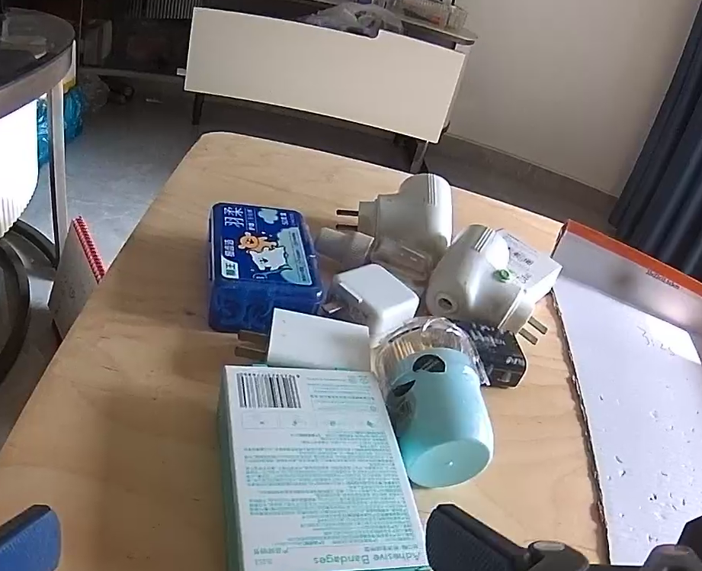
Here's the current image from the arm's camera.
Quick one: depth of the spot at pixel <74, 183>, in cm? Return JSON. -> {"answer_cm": 111.6}
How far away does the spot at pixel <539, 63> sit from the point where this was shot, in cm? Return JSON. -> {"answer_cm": 156.8}
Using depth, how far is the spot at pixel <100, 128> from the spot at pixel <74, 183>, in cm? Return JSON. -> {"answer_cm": 31.3}
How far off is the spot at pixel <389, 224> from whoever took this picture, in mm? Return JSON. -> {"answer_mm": 378}
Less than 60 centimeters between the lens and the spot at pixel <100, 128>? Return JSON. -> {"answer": false}
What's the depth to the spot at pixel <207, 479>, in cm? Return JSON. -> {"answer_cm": 21.7}
